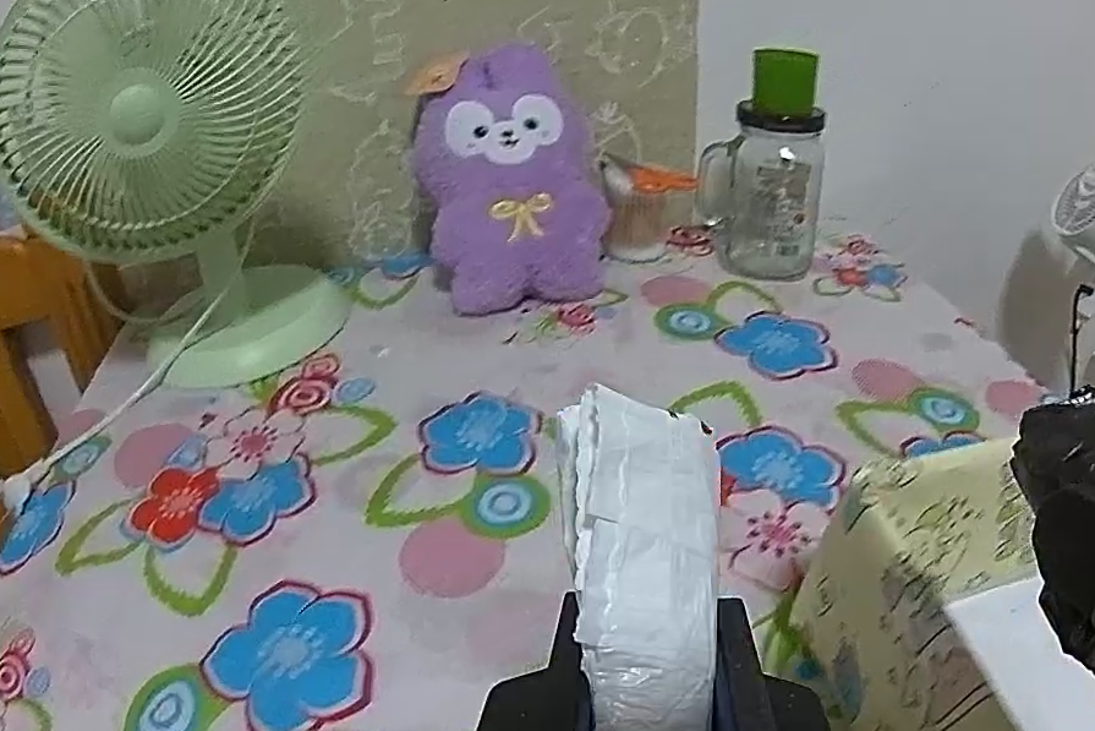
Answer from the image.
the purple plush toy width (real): 12.6 cm
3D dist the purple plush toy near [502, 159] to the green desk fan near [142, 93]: 27.2 cm
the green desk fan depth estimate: 31.9 cm
